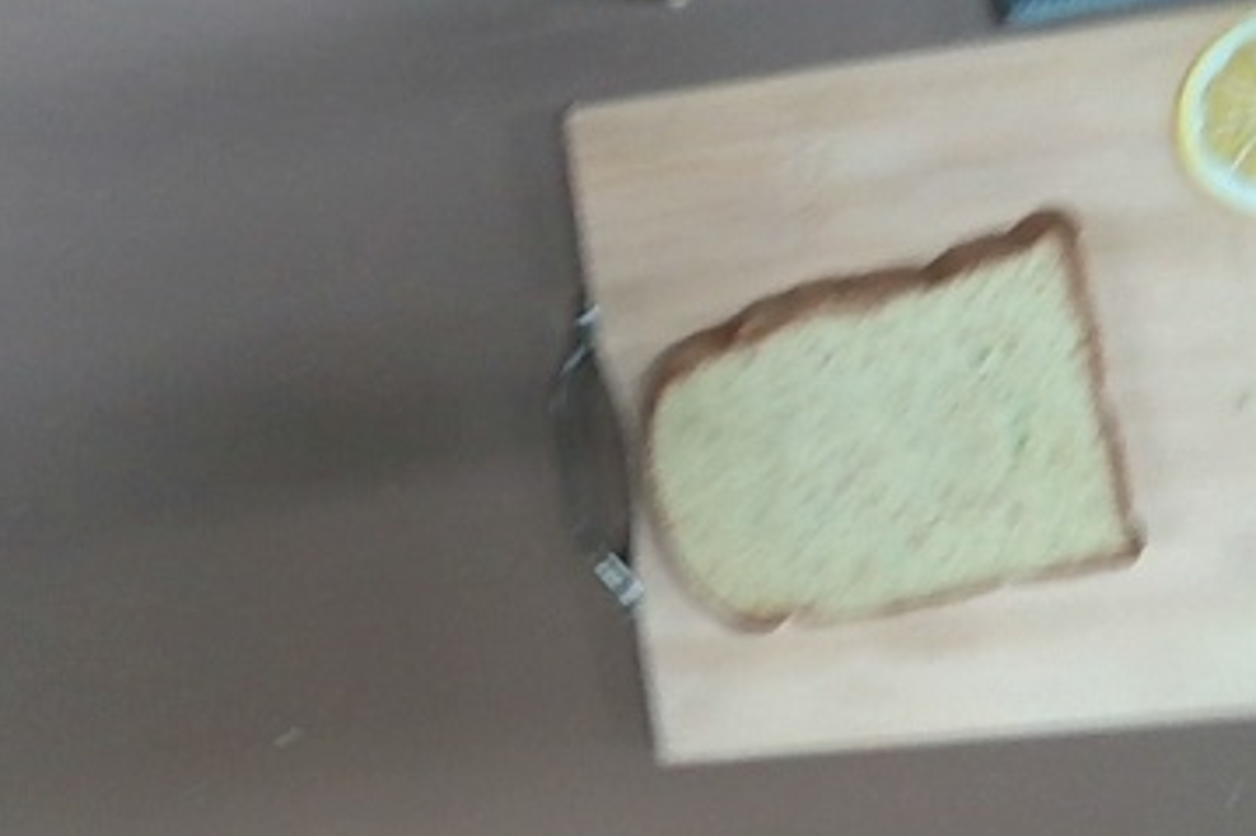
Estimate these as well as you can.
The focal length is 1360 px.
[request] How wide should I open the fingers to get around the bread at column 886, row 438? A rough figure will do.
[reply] I'd say 14 centimetres.
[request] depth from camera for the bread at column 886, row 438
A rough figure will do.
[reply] Maybe 42 centimetres.
